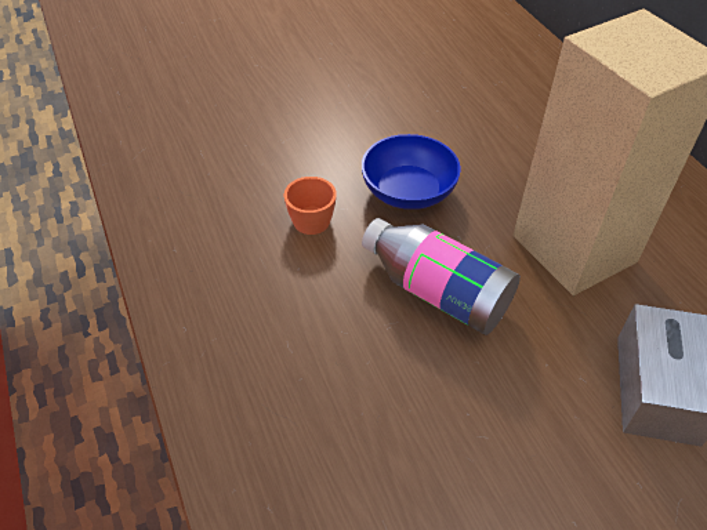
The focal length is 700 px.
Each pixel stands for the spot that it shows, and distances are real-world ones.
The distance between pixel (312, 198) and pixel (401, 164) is 0.104 metres.
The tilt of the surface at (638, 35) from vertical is 90 deg.
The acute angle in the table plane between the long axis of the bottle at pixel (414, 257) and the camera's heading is 53 deg.
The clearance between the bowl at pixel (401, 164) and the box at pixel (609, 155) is 0.066 metres.
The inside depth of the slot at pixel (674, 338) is 0.022 metres.
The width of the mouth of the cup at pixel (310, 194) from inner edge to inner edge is 0.043 metres.
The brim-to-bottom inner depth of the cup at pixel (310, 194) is 0.032 metres.
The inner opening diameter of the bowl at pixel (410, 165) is 0.091 metres.
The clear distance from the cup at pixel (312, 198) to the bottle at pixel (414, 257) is 0.047 metres.
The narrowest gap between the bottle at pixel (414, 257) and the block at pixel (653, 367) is 0.090 metres.
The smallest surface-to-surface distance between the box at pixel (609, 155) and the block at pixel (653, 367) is 0.053 metres.
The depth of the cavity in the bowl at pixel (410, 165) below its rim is 0.026 metres.
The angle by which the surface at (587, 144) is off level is 90 deg.
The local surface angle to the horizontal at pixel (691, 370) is 0 deg.
